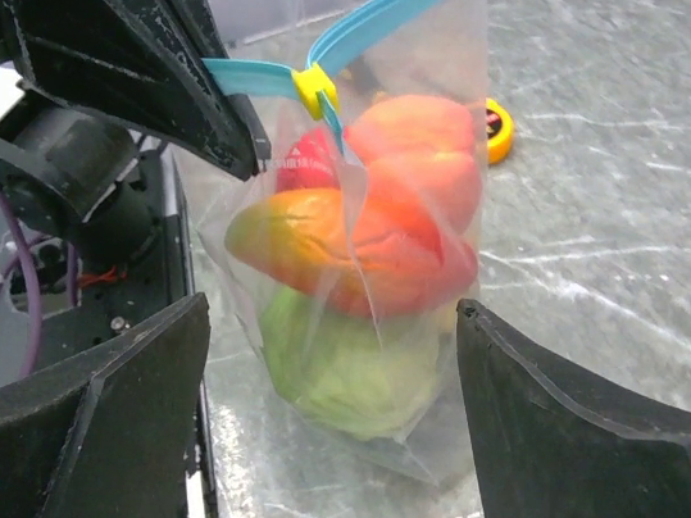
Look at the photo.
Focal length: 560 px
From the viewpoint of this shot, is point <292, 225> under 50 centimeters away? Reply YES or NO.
YES.

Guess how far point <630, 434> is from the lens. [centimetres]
6.2

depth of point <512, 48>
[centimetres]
52.3

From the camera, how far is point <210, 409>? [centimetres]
37.9

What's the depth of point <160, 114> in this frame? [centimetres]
18.6

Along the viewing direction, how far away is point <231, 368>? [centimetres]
39.3

